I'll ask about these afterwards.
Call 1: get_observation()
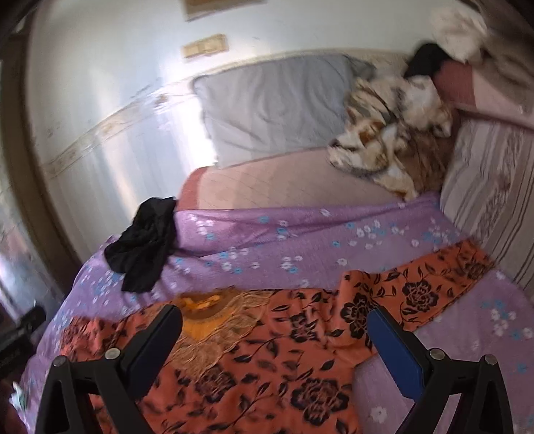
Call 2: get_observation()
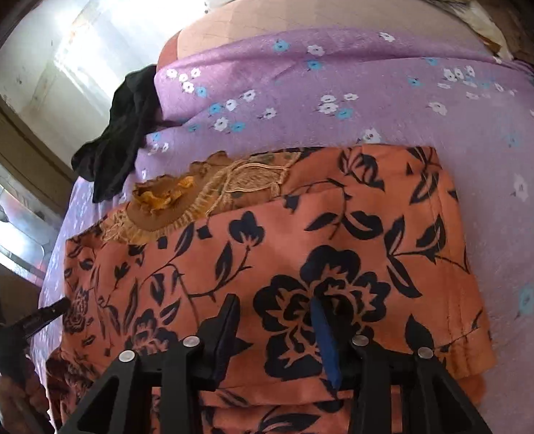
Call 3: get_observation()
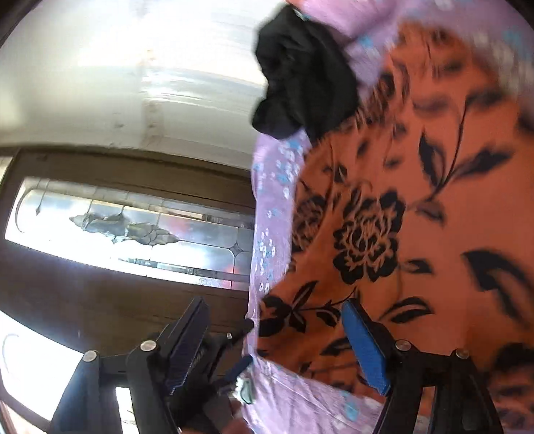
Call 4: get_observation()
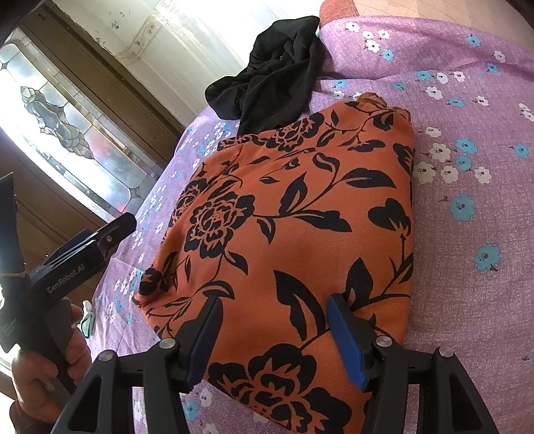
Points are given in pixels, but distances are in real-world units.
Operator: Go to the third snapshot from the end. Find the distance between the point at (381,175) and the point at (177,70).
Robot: 43.0 centimetres
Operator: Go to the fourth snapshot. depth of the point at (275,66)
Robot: 42.0 centimetres
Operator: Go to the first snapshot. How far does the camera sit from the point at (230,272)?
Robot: 53.4 centimetres
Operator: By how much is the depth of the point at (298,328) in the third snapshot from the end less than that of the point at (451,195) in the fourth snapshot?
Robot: 2.2 centimetres
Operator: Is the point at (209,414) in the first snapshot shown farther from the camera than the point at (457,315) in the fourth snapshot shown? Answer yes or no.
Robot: Yes
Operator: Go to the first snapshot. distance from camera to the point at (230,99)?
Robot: 76.1 centimetres
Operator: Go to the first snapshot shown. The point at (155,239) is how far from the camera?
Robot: 65.6 centimetres
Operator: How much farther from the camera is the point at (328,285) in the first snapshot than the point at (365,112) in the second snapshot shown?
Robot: 22.3 centimetres
